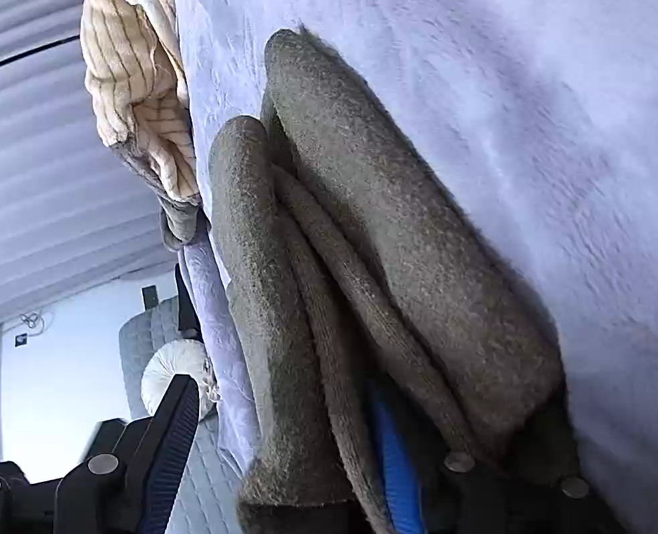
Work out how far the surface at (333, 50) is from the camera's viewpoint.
0.116 meters
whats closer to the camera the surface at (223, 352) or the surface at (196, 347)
the surface at (223, 352)
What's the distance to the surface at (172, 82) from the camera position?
0.445 meters
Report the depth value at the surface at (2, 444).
1.519 meters
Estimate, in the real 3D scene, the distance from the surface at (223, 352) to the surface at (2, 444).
1.857 meters
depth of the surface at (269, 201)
0.124 meters
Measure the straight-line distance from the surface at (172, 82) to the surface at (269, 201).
0.420 meters
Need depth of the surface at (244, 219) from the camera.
0.121 meters
